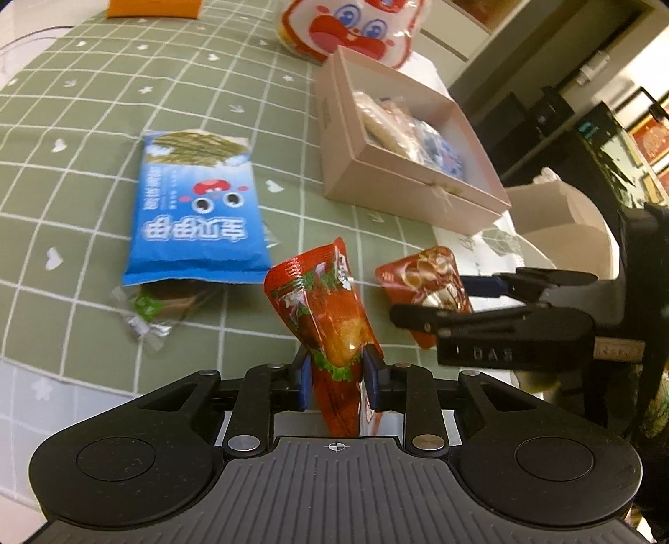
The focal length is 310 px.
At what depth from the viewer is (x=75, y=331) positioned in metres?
0.14

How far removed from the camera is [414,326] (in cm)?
20.2

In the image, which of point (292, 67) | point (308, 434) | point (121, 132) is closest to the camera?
point (308, 434)

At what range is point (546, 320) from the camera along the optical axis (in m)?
0.14

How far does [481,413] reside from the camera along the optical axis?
6.8cm

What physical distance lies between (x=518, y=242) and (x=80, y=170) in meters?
0.51

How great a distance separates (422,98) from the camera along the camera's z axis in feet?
1.23

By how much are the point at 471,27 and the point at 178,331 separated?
1.55m

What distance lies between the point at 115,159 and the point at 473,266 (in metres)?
0.37

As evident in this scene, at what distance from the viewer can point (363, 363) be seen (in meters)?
0.13

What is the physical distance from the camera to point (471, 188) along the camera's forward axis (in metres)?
0.28

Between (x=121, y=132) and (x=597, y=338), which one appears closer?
(x=597, y=338)

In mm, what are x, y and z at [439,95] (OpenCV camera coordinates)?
(148, -257, 373)

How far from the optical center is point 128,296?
0.537 feet

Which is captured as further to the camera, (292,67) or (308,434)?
(292,67)

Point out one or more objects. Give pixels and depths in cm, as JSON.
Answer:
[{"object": "green checked cloth", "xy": [103, 138], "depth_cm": 19.1}, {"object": "red snack pouch", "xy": [330, 318], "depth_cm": 13.3}, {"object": "blue seaweed packet", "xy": [196, 209], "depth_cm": 18.4}]

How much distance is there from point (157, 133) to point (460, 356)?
26.2 cm

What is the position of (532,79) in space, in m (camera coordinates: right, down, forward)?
(1.950, -1.941, 2.162)
